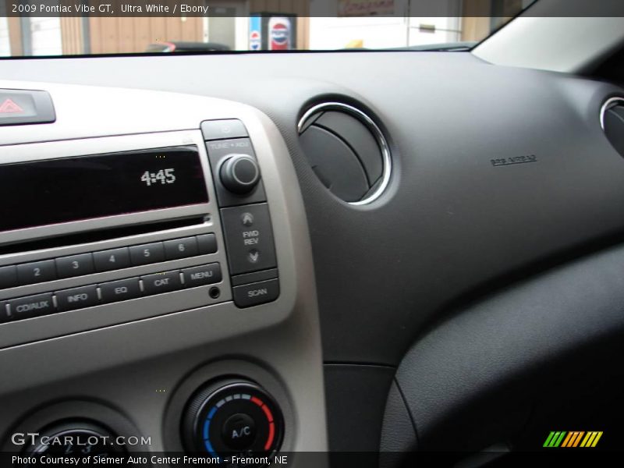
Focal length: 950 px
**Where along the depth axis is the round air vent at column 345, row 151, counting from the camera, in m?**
0.642

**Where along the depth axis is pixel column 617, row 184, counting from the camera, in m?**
0.753

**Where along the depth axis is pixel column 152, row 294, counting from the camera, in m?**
0.507

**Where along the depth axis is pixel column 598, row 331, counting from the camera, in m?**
0.706

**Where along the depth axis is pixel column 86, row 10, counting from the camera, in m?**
0.612

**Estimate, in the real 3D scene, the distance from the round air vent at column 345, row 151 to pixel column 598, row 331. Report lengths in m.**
0.238

